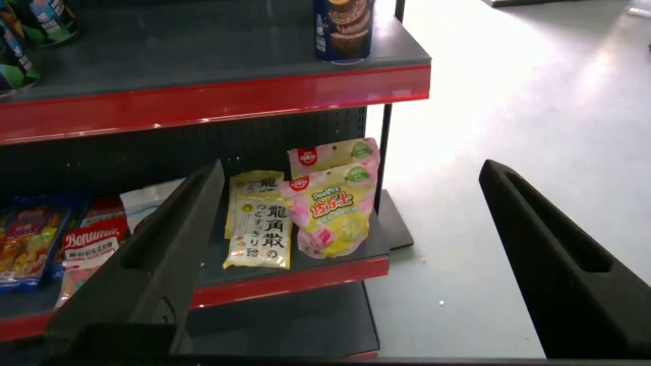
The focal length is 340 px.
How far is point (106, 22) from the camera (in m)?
0.512
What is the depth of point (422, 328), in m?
1.181
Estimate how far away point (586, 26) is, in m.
2.913
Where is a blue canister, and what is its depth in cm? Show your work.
Pixel: (344, 15)
Edge pixels: (315, 31), (371, 31)
Apparent size = 371 − 315 = 56 px
True size ≈ 6.2 cm
Distance = focal length × true size / apparent size = 340 × 6.2 / 56 = 37.6 cm
